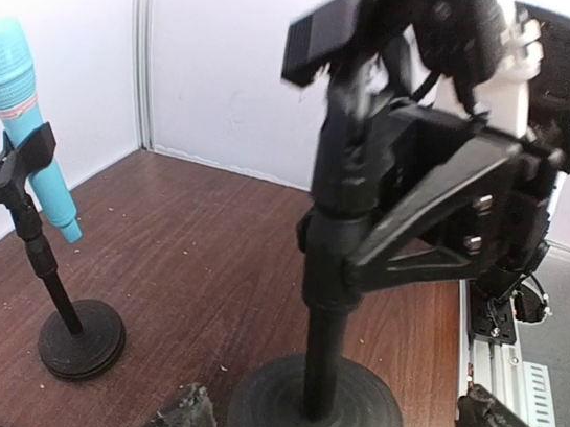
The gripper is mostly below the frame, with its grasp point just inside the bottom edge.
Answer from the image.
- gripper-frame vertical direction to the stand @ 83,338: down
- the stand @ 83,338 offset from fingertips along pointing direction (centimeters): 15.5
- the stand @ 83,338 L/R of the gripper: left
